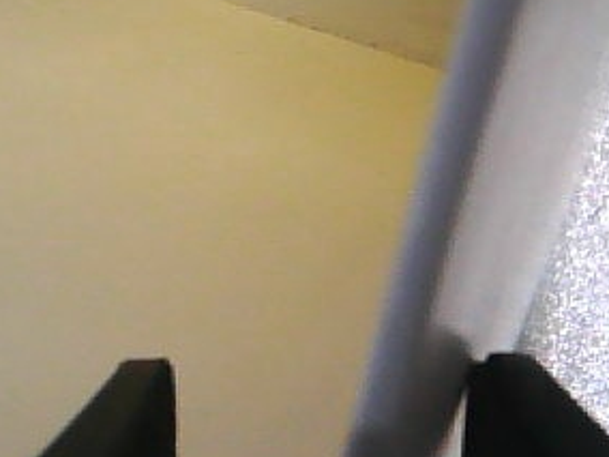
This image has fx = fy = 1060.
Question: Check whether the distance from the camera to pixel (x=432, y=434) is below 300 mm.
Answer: yes

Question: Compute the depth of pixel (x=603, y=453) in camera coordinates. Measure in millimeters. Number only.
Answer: 96

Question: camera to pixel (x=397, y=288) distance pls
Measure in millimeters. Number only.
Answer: 92

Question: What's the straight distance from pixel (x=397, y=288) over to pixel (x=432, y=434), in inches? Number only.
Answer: 1.1

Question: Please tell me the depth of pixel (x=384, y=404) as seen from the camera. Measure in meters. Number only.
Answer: 0.098

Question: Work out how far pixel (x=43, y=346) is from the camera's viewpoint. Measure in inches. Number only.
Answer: 4.8

